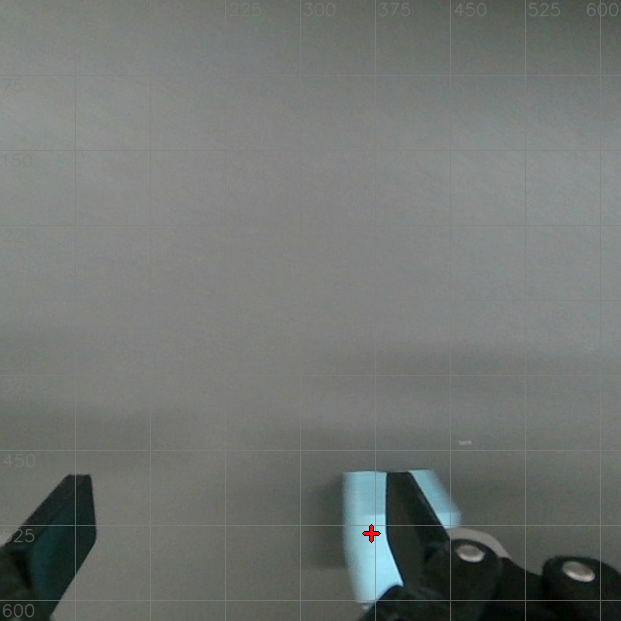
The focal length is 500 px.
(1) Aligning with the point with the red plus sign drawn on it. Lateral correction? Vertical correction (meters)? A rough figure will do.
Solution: 0.08 m right and 0.10 m down, then it's aligned.
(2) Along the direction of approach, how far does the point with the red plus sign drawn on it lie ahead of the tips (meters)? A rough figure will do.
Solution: Approx. 0.16 m.
